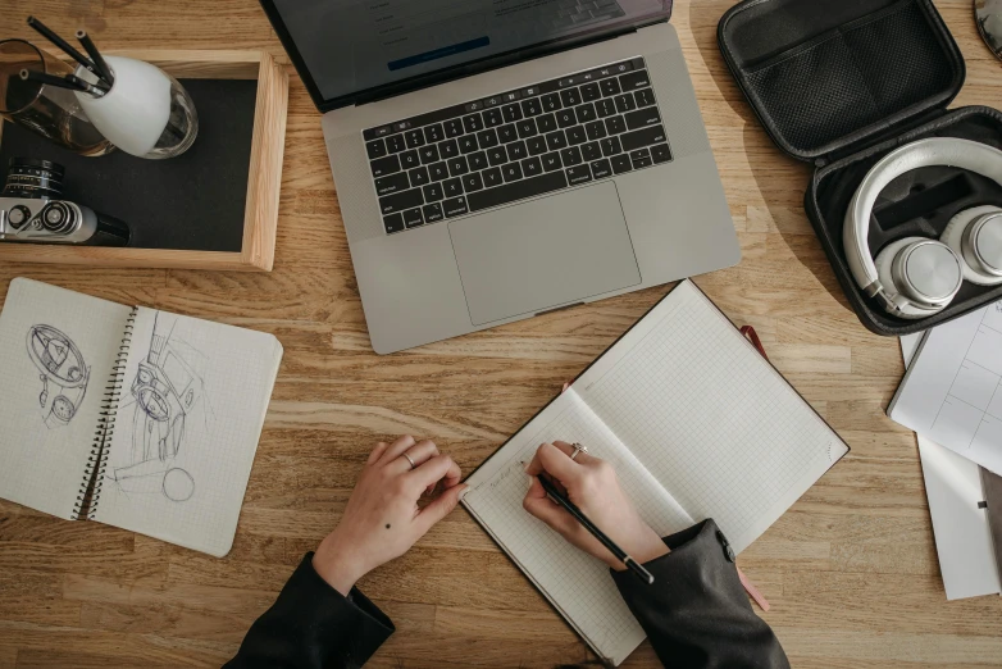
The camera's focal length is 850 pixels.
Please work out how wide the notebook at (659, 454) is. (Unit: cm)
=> 29.7 cm
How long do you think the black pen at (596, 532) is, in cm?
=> 13.2 cm
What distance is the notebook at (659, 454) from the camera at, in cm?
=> 78.6 cm
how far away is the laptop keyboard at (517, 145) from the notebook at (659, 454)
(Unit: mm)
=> 318 mm
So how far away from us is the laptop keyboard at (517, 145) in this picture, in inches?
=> 31.3 in
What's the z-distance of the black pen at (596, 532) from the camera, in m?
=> 0.724 m
